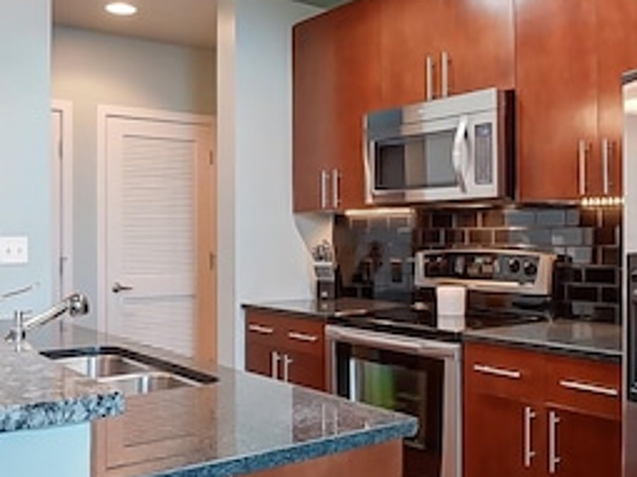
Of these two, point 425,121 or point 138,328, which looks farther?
point 138,328

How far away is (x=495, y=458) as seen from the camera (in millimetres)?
2576

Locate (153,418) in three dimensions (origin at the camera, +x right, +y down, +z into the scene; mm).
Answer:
(-296, 325, 1347)

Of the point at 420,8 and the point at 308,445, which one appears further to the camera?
the point at 420,8

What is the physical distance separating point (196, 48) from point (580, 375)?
3.67 meters

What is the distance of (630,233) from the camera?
2.04 meters

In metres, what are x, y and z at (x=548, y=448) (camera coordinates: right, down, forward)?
(0.75, 0.68, 2.39)

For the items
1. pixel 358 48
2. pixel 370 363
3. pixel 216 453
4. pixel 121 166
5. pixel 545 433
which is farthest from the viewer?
pixel 121 166

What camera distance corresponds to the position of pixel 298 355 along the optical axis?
11.3 ft

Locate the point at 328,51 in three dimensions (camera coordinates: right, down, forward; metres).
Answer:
(0.05, -0.94, 3.78)

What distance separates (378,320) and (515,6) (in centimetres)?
134

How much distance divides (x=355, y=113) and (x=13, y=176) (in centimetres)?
157

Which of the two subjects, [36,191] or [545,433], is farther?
[36,191]

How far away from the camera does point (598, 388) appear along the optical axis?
2.25m

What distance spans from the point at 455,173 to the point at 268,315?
3.98 ft

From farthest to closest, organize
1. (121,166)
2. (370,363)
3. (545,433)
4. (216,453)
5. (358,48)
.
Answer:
(121,166) > (358,48) > (370,363) > (545,433) > (216,453)

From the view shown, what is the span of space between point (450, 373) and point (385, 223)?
1.35 m

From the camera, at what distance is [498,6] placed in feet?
9.64

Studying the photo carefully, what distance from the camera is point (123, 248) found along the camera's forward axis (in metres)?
4.72

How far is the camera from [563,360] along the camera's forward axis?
7.72 feet

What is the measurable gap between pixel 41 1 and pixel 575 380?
8.85 ft

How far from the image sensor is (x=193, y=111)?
16.7 feet

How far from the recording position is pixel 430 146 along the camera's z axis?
10.5 ft
